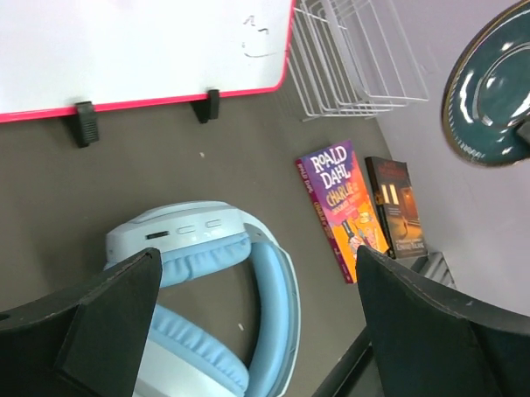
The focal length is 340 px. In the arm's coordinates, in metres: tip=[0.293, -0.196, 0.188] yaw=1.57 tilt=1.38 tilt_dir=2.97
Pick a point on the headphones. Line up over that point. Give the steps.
Headphones: pixel (192, 378)
Spot straight below the gripper: (110, 304)
Error right in the image: about 0.024 m
Error up in the image: about -0.051 m
Image right, in the arm's axes = (cos(yaw), sin(yaw)) = (cos(1.57), sin(1.57)) = (0.001, 1.000)
Image up, in the arm's axes = (-sin(yaw), cos(yaw)) = (-1.000, 0.001)
Move = error right * image right + error up * image up = 0.024 * (0.001, 1.000) + (-0.051) * (-1.000, 0.001) = (0.051, 0.024) m
New position = tip + move = (0.293, -0.196) + (0.051, 0.024) = (0.344, -0.172) m
Distance to move = sqrt(0.051^2 + 0.024^2) = 0.056 m
Lined up already (within 0.02 m)? 0.056 >= 0.02, so no
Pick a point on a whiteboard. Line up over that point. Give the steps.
Whiteboard: pixel (45, 56)
Spot straight below the gripper: (110, 304)
Error right in the image: about -0.096 m
Error up in the image: about 0.146 m
Image right, in the arm's axes = (cos(yaw), sin(yaw)) = (cos(1.57), sin(1.57)) = (0.001, 1.000)
Image up, in the arm's axes = (-sin(yaw), cos(yaw)) = (-1.000, 0.001)
Move = error right * image right + error up * image up = -0.096 * (0.001, 1.000) + 0.146 * (-1.000, 0.001) = (-0.146, -0.096) m
New position = tip + move = (0.293, -0.196) + (-0.146, -0.096) = (0.147, -0.292) m
Distance to move = sqrt((-0.146)^2 + (-0.096)^2) = 0.175 m
Lined up already (within 0.02 m)? 0.175 >= 0.02, so no
